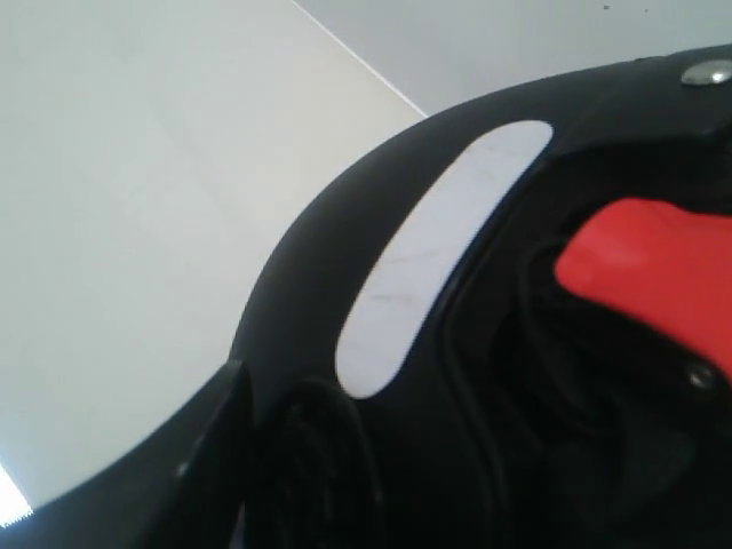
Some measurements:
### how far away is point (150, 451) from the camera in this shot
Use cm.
approximately 8.2 centimeters

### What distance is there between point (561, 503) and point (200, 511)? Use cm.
approximately 4.9 centimeters

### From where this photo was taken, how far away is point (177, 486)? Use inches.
approximately 2.9 inches

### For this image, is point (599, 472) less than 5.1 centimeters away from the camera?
no

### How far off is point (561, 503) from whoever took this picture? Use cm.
approximately 7.1 centimeters

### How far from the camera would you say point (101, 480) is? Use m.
approximately 0.074 meters

